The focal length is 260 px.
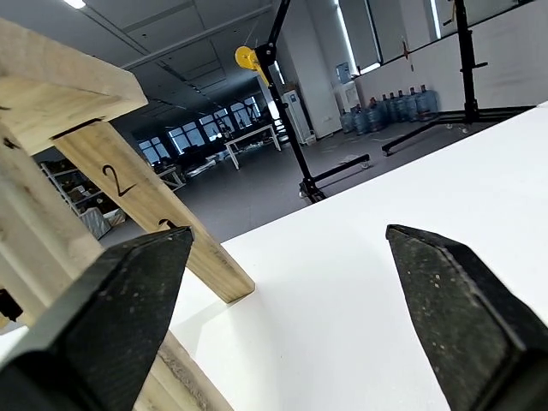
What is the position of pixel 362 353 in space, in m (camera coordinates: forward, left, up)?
(0.177, -0.053, -0.092)

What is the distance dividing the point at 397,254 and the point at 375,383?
11.1 centimetres

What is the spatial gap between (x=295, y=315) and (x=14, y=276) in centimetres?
19.2

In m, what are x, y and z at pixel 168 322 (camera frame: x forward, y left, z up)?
(0.079, 0.035, -0.032)

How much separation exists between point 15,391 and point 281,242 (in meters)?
0.33

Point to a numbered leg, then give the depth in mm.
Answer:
(145, 206), 224 mm

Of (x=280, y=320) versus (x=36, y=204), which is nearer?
(x=36, y=204)

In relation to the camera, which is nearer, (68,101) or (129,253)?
(129,253)

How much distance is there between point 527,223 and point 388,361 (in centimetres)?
18.4

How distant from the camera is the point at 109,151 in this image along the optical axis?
198 millimetres

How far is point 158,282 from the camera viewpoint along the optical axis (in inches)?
2.97

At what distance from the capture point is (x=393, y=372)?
0.522ft

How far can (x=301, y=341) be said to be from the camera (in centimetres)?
20.8

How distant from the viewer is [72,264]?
105mm

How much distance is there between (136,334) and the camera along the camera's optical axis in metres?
0.07

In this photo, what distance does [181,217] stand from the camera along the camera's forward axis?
23.4 cm

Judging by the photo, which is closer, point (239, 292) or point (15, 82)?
point (15, 82)

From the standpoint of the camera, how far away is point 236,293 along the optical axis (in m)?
0.29
